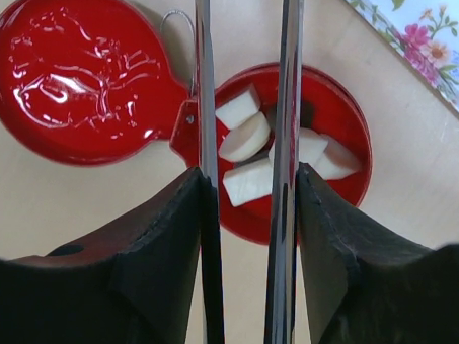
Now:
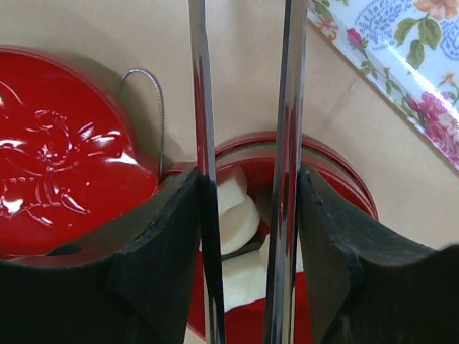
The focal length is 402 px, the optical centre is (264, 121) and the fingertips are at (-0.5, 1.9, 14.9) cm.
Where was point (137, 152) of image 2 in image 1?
[174, 75]
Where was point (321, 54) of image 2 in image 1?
out of view
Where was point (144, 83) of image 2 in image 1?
[180, 22]
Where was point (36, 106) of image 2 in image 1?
[99, 36]
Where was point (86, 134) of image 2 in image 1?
[135, 59]
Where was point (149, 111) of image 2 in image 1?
[183, 45]
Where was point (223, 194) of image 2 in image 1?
[237, 109]
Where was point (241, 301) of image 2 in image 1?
[253, 195]
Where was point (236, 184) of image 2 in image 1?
[250, 97]
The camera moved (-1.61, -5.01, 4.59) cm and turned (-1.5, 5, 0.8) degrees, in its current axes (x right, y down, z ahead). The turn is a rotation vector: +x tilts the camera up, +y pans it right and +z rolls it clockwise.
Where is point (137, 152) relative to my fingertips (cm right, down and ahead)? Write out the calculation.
Same point in image 1: (174, 75)
Lens distortion: small
With the camera's turn undone = (174, 75) rotated by (1.5, -5, -0.8) degrees = (135, 65)
Disparity in y = 65 - 152 = -87 px
Pixels from centre = 65 - 121 = -56 px
Depth = (focal length * move down - pixels from centre * move ahead) / disparity = (402 * (-5.01) - (-56) * 4.59) / (-87) = (-2014.02 - (-257.04)) / (-87) = -1756.98 / (-87) = 20.2 cm
Right of the camera = (x - centre x) * depth / focal length = (137 - 264) * 20.2 / 402 = -6.4 cm
Down from the camera = (y - centre y) * depth / focal length = (152 - 121) * 20.2 / 402 = 1.6 cm
Offset = (right, down, depth) - fingertips = (-6.4, 1.6, 20.2) - (-0.5, 1.9, 14.9) = (-5.9, -0.3, 5.3) cm
Would closing now pinch that exact spot? no
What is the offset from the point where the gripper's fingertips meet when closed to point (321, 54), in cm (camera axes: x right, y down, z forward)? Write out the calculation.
Same point in image 1: out of view, so can't triangulate
Depth by eye: about 20.0 cm
Right of the camera = (x - centre x) * depth / focal length = (321 - 264) * 20.0 / 402 = 2.8 cm
Down from the camera = (y - centre y) * depth / focal length = (54 - 121) * 20.0 / 402 = -3.3 cm
Offset = (right, down, depth) - fingertips = (2.8, -3.3, 20.0) - (-0.5, 1.9, 14.9) = (3.3, -5.2, 5.1) cm
Would closing now pinch that exact spot? no
